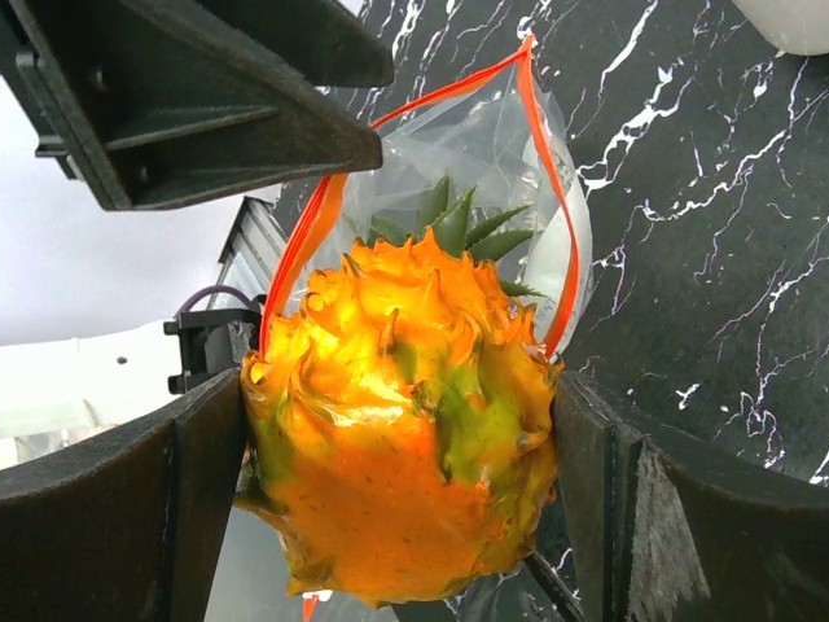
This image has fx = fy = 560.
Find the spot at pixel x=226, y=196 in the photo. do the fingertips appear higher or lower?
lower
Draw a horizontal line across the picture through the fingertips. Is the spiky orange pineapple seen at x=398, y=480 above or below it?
below
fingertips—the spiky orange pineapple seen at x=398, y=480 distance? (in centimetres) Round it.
3
